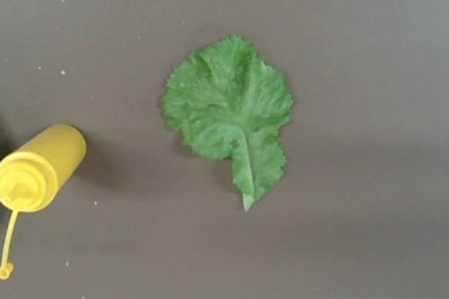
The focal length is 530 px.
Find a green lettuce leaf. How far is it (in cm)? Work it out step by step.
Pixel: (227, 100)
Edges: (186, 58), (284, 164)
Apparent size = √((284 − 186)² + (164 − 58)²) = 144 px
Physical size ≈ 14.4 cm
Depth = focal length × physical size / apparent size = 530 × 14.4 / 144 = 53.0 cm
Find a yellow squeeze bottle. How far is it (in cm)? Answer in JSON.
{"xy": [32, 174], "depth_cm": 38.5}
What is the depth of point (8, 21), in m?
0.503
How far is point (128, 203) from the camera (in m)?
0.552
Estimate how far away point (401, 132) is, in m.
0.536
